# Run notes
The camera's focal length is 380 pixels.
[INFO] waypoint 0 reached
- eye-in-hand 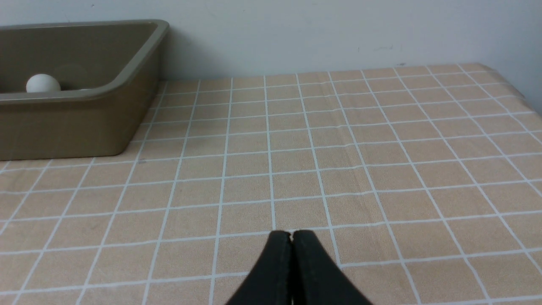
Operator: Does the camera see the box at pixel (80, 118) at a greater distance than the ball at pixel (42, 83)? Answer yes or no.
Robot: No
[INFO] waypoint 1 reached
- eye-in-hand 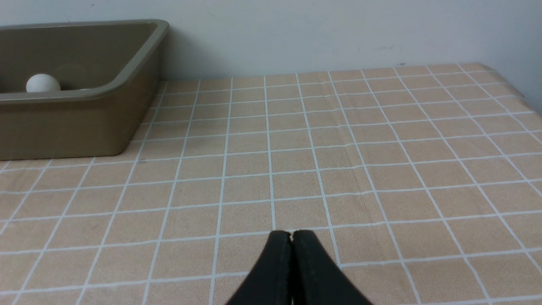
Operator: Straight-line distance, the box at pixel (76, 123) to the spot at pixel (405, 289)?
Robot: About 335 mm
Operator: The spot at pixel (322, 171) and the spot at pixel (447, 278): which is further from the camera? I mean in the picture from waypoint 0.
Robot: The spot at pixel (322, 171)
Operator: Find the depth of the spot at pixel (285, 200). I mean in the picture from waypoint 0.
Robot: About 355 mm
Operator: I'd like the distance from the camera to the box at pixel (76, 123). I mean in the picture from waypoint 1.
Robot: About 382 mm
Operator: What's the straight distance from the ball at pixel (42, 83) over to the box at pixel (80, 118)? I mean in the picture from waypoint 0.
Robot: About 188 mm
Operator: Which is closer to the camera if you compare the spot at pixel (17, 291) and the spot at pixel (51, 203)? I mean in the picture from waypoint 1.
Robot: The spot at pixel (17, 291)
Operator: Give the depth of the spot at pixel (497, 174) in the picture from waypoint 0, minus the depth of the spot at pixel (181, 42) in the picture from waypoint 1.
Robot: -189 mm
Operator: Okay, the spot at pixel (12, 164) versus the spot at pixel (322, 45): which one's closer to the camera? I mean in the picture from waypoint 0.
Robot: The spot at pixel (12, 164)
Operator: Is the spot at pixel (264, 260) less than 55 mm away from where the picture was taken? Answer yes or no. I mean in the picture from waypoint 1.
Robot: No
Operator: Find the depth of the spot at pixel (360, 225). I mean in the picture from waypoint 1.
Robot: About 325 mm
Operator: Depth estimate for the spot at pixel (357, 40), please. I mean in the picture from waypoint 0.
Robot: About 559 mm
